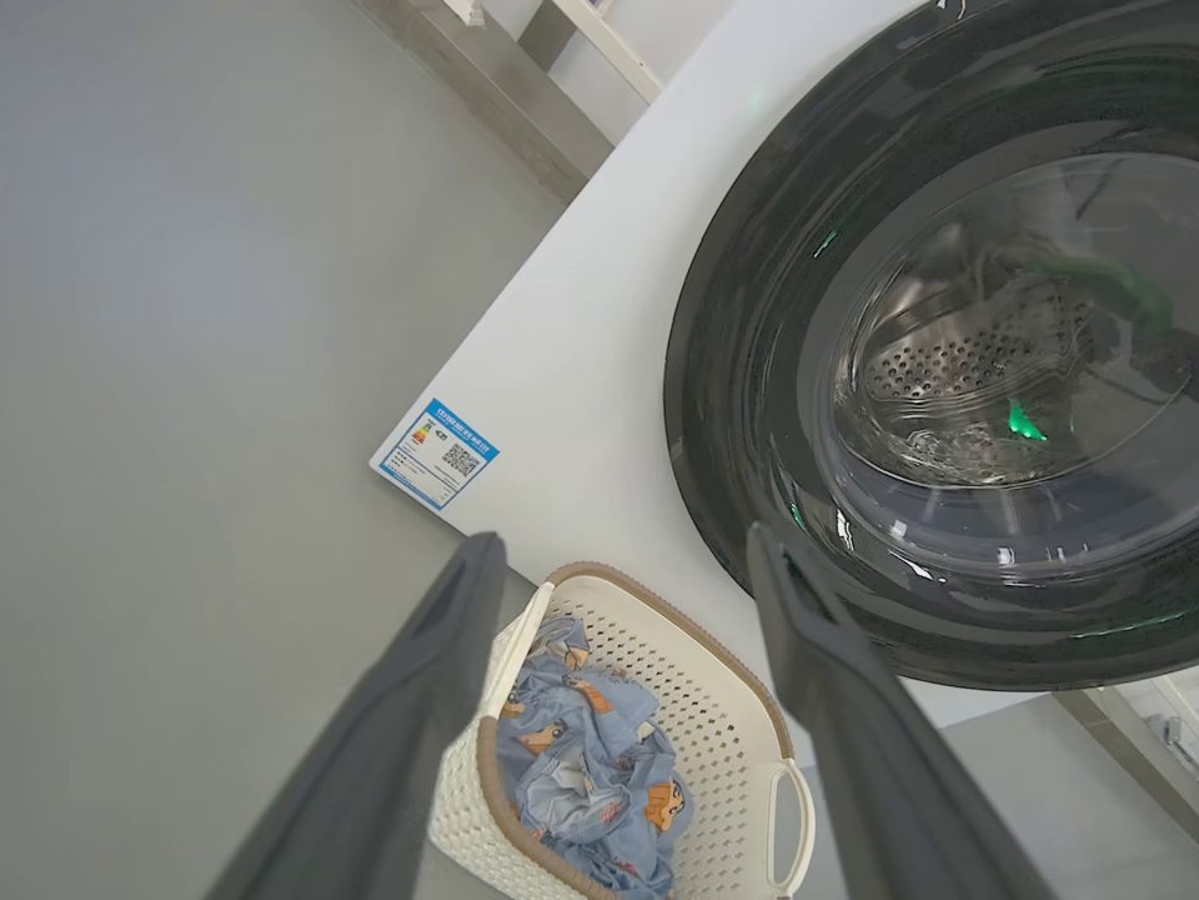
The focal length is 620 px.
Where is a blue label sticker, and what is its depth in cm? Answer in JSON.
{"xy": [437, 458], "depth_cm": 49.5}
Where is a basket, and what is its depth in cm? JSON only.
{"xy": [721, 720], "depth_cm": 55.2}
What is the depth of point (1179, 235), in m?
0.328
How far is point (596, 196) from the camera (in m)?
0.355
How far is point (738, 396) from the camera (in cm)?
38.9
